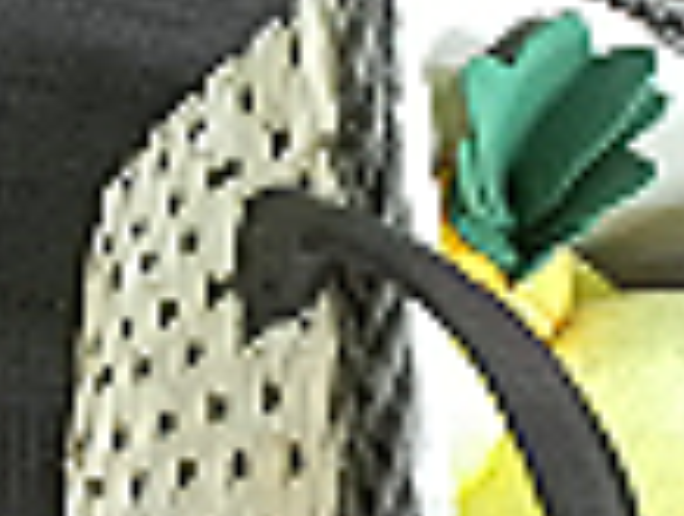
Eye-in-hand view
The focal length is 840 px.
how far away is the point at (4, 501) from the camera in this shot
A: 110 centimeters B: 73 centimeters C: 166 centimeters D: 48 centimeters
D
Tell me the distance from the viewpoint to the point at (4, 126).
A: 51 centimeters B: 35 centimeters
A
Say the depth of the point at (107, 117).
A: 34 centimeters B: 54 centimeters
B
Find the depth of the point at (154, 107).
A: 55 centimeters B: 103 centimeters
A
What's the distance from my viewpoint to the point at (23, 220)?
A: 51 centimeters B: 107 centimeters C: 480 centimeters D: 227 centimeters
A
